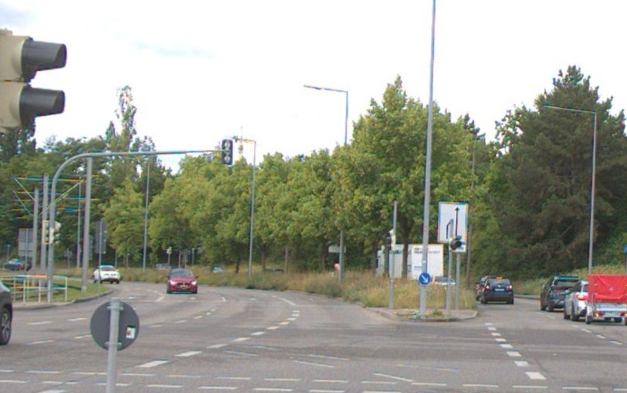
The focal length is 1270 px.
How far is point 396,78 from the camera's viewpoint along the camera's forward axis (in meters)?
63.9

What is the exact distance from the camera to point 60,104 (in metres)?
8.32

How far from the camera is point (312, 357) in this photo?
2341cm

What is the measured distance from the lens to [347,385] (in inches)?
679

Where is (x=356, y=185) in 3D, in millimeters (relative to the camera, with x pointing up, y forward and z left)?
(524, 62164, -2110)

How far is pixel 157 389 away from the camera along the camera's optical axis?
1650 centimetres

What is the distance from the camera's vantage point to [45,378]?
18.2 metres

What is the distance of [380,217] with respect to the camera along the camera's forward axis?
61905mm

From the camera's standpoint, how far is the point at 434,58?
4306 cm

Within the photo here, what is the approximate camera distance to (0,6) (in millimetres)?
8143
